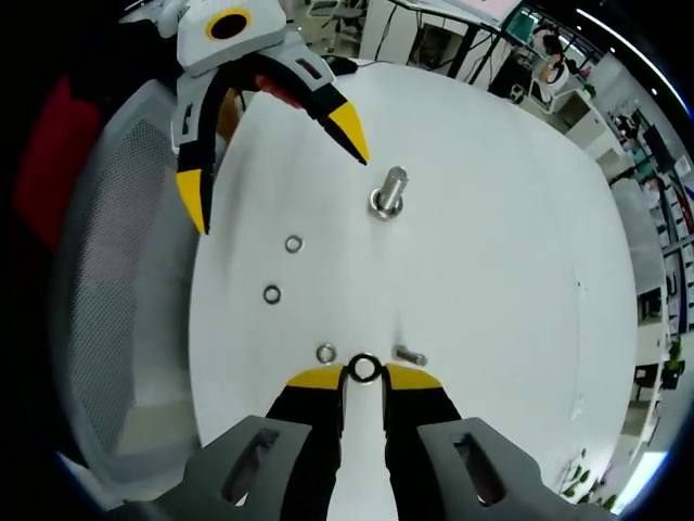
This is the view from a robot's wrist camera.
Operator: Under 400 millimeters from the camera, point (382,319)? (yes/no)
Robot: yes
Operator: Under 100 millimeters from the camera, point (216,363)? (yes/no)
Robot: no
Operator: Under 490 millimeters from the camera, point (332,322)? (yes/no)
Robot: yes
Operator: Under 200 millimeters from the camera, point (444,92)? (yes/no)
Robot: no
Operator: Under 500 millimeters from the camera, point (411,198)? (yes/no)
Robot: yes
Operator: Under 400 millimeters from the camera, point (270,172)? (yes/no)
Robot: yes
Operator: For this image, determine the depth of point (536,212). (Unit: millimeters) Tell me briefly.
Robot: The camera sees point (536,212) at a depth of 289 millimeters.
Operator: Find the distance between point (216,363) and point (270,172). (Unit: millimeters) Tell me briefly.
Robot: A string stretched from point (216,363) to point (270,172) would measure 225 millimeters.
